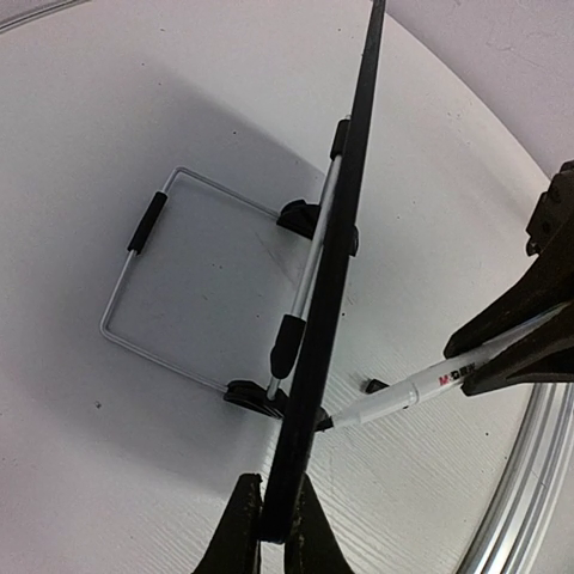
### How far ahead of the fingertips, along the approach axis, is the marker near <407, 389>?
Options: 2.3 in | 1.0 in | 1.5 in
1.5 in

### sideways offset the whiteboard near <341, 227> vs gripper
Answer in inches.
0.5 in to the right

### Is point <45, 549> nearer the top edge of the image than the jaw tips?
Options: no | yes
no

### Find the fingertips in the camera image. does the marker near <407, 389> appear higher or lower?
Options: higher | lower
higher

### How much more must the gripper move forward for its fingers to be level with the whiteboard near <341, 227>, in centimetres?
2.0 cm

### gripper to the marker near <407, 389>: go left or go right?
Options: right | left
right

